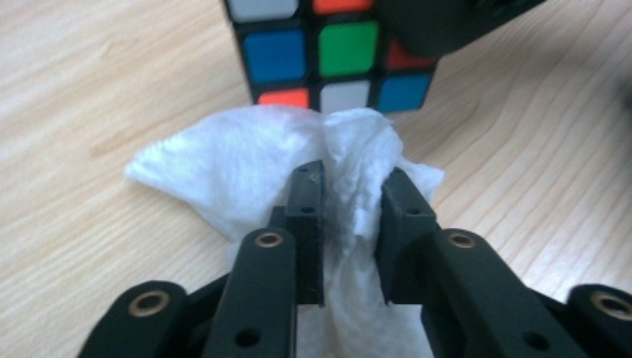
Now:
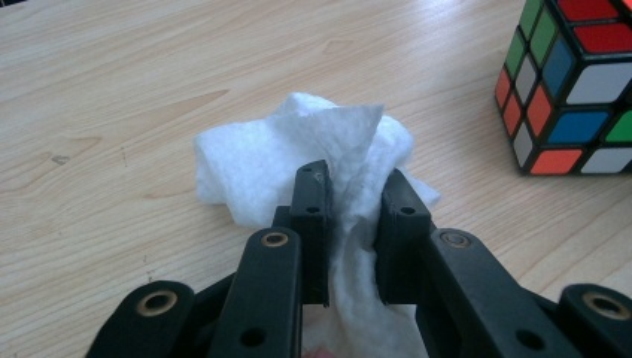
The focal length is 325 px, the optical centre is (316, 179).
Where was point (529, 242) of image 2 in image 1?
hidden
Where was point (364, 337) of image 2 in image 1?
moved
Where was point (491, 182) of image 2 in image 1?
hidden
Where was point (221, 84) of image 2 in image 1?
out of view
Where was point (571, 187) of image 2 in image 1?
hidden
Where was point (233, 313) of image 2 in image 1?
on the gripper
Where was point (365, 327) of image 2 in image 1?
moved
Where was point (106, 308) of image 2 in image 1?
out of view
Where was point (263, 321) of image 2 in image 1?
on the gripper
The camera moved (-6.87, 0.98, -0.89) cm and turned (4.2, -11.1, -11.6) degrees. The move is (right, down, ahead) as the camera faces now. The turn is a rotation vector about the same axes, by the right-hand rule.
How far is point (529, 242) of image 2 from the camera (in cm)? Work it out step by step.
In image 1: hidden, so can't triangulate
Estimated depth ≈ 12.5 cm
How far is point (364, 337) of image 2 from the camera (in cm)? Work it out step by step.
In image 1: it moved, so can't triangulate
Estimated depth ≈ 8.4 cm
